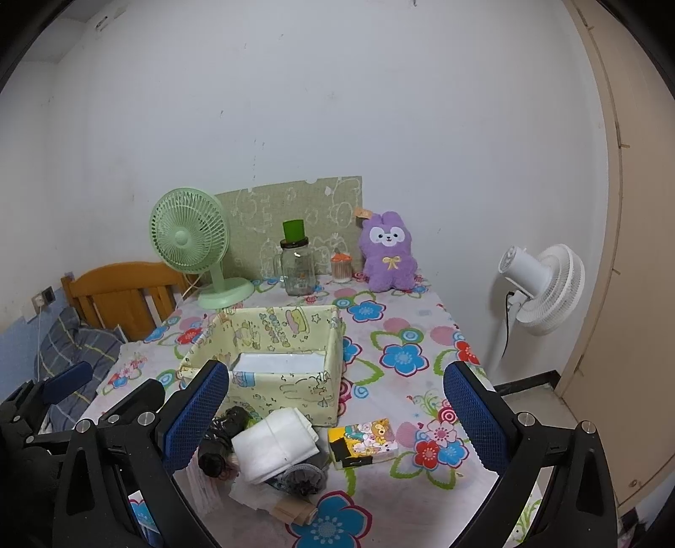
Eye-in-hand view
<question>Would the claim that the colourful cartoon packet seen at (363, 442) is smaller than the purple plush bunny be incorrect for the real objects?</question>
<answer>No</answer>
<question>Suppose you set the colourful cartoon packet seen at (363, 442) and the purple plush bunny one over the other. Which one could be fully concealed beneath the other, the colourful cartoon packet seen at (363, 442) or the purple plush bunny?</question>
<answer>The colourful cartoon packet</answer>
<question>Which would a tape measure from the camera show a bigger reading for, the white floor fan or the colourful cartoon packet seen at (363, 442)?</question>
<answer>The white floor fan</answer>
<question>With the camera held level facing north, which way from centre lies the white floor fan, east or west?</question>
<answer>East</answer>
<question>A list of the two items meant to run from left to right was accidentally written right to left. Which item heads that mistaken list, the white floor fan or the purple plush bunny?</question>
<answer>The white floor fan</answer>
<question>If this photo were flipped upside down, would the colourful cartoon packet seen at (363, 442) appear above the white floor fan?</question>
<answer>Yes</answer>
